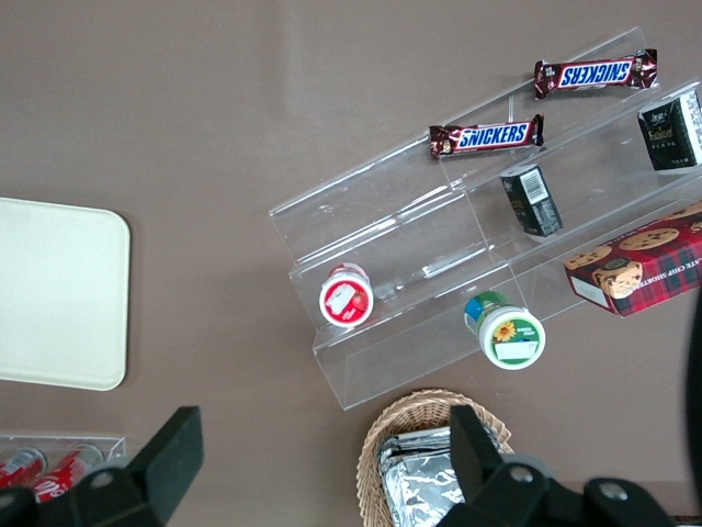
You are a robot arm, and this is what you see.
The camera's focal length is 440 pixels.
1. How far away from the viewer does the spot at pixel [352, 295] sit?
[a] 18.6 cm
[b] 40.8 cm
b
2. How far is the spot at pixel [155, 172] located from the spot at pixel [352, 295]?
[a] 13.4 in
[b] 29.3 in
a
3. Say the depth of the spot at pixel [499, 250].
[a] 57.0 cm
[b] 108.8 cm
a
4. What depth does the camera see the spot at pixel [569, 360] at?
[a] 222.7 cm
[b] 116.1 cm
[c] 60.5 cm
c
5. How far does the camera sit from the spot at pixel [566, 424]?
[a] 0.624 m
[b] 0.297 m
a
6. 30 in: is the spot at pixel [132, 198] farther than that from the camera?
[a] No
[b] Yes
a
